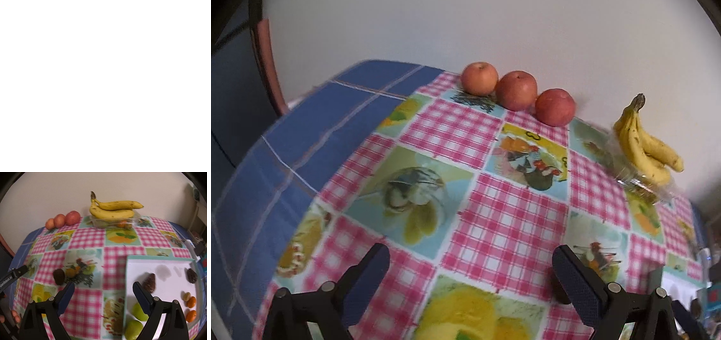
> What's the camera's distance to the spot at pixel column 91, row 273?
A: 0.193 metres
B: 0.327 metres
A: 0.193 metres
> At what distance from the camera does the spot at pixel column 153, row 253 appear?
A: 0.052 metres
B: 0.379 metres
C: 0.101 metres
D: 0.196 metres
D: 0.196 metres
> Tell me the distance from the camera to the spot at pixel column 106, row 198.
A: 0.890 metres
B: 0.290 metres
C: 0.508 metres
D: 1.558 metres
B: 0.290 metres
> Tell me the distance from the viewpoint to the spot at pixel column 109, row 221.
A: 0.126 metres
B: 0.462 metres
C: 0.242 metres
C: 0.242 metres
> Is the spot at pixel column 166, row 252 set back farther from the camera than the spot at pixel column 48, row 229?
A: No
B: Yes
A: No
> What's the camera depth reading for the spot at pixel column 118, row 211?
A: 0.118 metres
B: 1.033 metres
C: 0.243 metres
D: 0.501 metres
C: 0.243 metres
